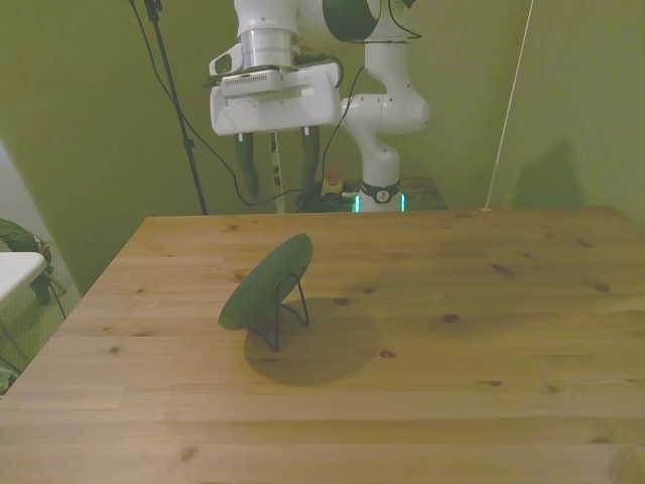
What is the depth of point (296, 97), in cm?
53.2
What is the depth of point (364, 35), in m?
0.569
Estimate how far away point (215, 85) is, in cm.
56.7
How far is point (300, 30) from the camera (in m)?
0.579
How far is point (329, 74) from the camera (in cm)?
51.8
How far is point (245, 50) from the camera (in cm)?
52.1
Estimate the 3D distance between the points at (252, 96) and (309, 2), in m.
0.152
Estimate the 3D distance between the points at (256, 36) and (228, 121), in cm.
12.5
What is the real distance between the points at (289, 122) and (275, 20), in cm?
12.8
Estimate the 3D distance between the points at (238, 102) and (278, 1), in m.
0.141
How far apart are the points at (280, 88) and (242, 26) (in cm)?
9.0
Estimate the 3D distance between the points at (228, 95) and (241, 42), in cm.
7.8
